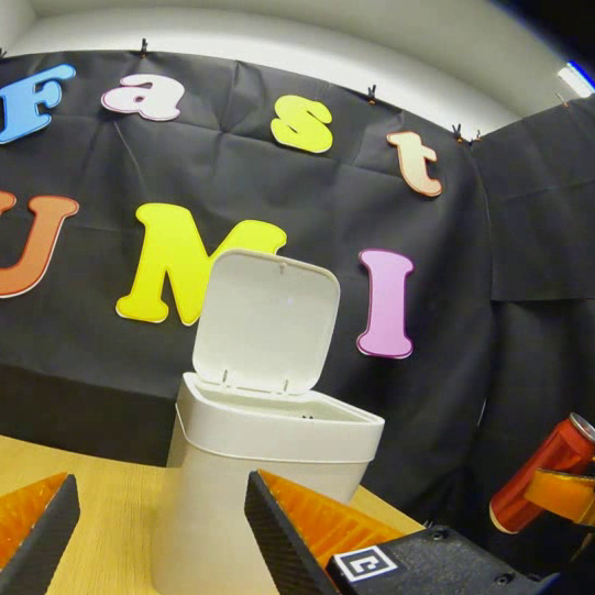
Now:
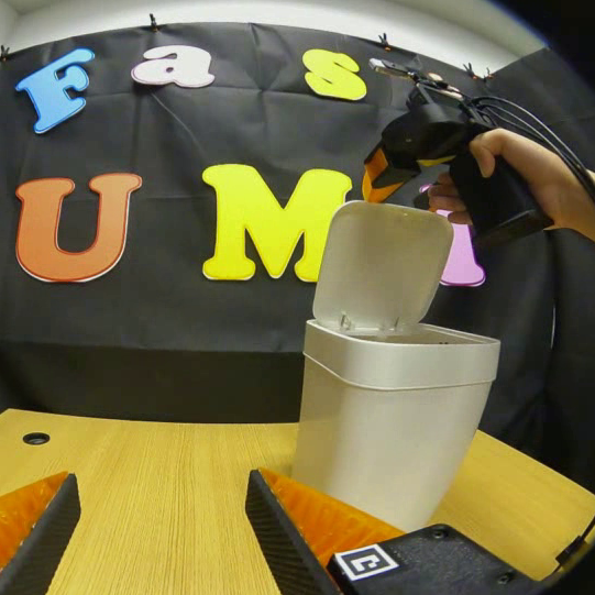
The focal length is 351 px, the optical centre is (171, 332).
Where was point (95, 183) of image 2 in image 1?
[34, 202]
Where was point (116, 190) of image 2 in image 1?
[51, 213]
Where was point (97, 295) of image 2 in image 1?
[11, 313]
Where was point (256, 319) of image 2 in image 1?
[160, 363]
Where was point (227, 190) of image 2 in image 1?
[156, 230]
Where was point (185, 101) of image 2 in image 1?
[142, 133]
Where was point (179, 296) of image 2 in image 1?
[89, 328]
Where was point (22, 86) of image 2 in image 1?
[1, 93]
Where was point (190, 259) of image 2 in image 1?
[107, 292]
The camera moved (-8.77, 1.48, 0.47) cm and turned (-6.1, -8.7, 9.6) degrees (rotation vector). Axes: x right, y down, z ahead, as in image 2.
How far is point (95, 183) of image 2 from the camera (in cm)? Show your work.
Match in image 1: (34, 202)
Lens distortion: too large to triangulate
Depth ~ 68.0 cm
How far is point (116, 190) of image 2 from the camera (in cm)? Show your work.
Match in image 1: (51, 213)
Lens distortion: too large to triangulate
Depth ~ 68.1 cm
